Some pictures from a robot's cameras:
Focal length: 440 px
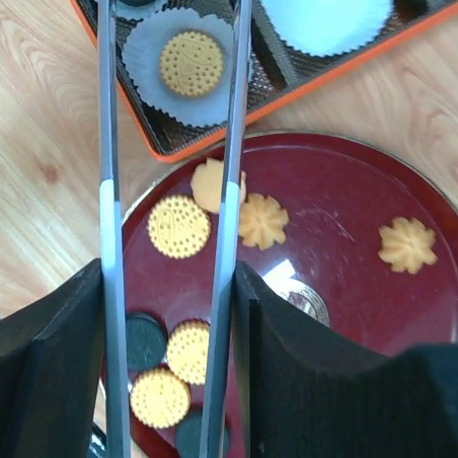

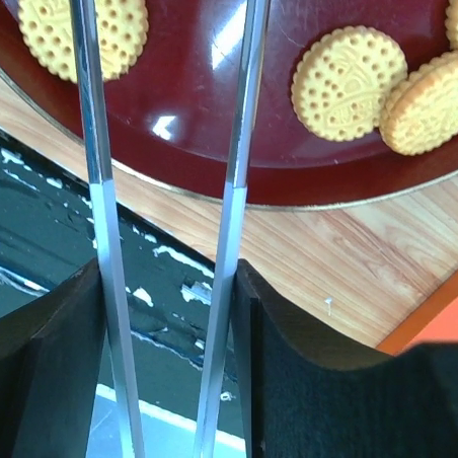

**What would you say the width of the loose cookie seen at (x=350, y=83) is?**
approx. 4.2 centimeters

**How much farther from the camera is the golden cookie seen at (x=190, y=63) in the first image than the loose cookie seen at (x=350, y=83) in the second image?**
13.8 centimeters

